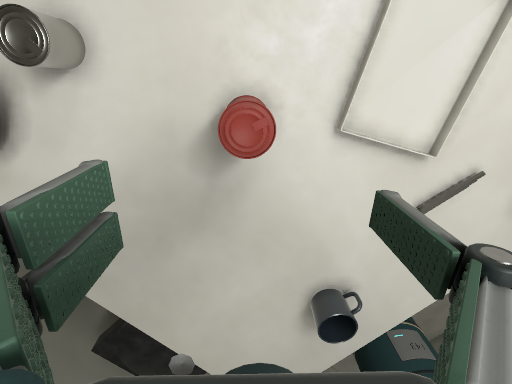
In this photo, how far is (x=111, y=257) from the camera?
0.549 feet

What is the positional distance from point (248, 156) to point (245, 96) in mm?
136

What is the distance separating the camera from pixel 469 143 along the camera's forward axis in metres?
0.59

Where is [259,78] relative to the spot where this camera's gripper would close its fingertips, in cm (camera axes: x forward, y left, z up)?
(35.0, -1.3, 23.0)

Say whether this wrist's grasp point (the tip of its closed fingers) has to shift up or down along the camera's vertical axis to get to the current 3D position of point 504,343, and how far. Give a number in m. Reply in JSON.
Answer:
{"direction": "down", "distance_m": 0.034}

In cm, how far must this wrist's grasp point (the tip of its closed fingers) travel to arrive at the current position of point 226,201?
45.1

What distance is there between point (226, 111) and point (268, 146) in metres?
0.09

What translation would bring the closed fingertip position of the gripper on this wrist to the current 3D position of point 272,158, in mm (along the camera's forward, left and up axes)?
(412, -42, 82)

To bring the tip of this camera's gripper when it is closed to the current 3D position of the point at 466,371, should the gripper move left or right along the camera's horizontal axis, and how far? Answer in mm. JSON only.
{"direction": "right", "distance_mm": 57}

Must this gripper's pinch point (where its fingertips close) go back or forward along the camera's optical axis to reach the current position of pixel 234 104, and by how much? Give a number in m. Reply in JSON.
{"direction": "forward", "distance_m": 0.235}

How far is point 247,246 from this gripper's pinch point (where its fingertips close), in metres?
0.51

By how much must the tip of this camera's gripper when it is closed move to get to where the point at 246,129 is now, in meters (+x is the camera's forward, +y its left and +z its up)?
(0.252, 0.009, 0.108)

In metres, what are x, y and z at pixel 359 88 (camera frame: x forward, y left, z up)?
(0.536, -0.204, 0.204)

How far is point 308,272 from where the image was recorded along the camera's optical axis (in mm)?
708

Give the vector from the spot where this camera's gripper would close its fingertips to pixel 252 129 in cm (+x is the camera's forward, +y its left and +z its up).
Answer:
(25.2, 0.0, 10.8)

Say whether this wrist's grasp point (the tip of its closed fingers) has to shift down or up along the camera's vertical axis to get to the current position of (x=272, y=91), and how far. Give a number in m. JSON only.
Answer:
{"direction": "up", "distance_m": 0.208}

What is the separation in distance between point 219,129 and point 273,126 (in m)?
0.09

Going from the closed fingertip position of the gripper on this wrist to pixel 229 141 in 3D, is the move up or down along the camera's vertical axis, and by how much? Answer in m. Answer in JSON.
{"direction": "up", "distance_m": 0.091}

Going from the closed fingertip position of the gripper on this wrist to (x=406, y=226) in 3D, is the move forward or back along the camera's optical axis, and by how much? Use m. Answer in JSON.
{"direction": "back", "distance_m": 0.033}

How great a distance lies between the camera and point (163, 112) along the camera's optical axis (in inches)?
21.37
